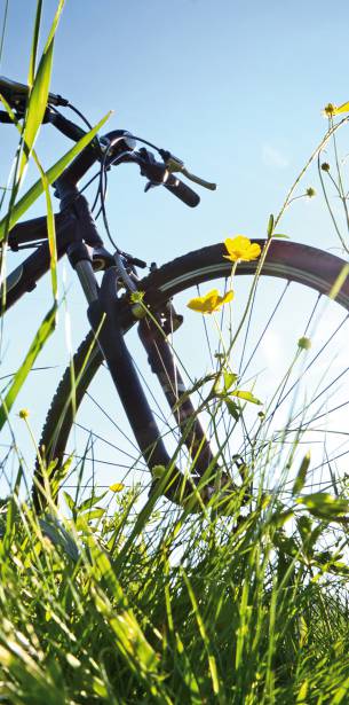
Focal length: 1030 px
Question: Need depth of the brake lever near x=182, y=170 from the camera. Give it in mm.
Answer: Maybe 1419 millimeters.

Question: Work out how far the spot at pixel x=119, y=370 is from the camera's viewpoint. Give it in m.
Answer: Somewhere near 1.167 meters.

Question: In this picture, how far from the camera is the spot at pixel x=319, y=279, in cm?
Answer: Around 107.2 centimeters.

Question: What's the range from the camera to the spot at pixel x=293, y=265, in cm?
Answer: Around 109.2 centimeters.

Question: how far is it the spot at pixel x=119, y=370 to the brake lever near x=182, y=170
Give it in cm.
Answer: I'd say 37.8 centimeters.

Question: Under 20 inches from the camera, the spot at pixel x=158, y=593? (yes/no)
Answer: No.

